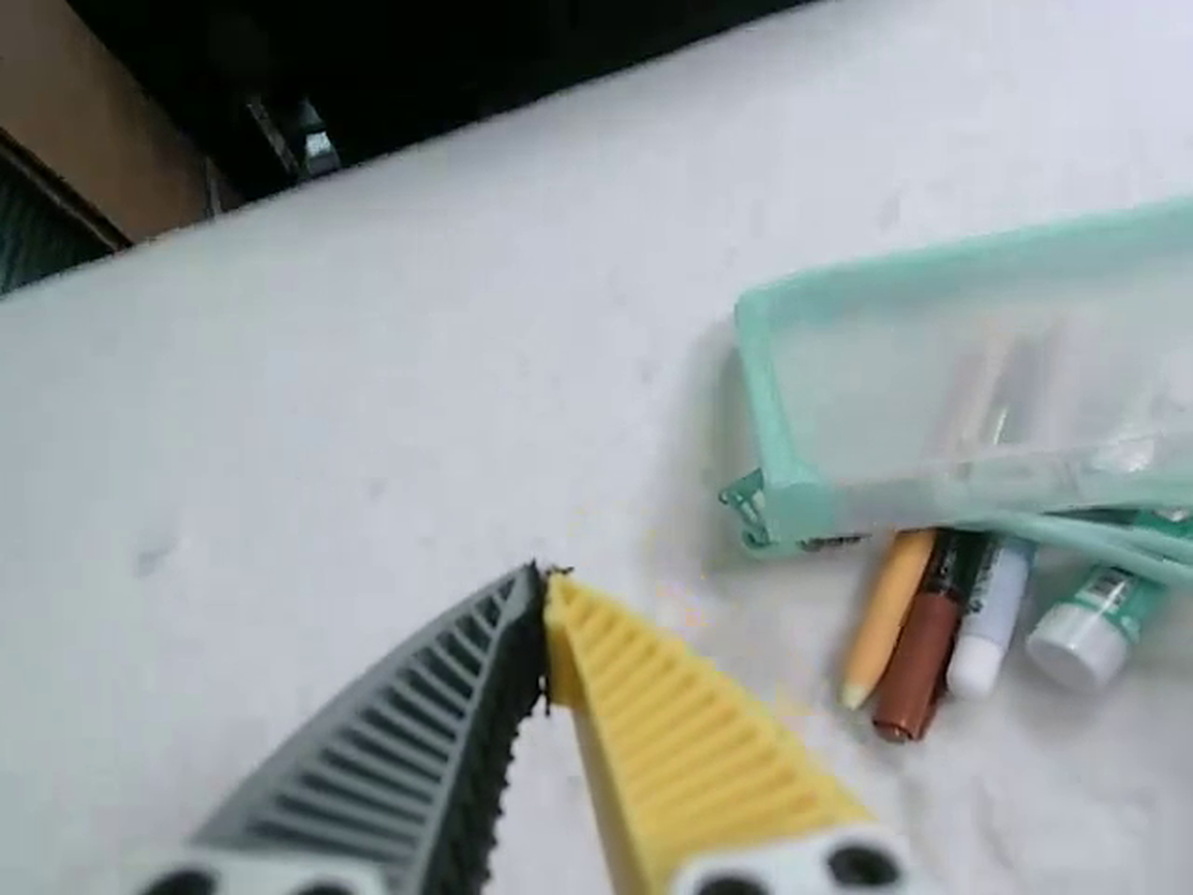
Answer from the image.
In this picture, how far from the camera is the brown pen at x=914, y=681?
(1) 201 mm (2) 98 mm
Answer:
1
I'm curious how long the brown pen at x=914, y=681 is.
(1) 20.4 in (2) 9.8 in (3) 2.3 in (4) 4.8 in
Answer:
3
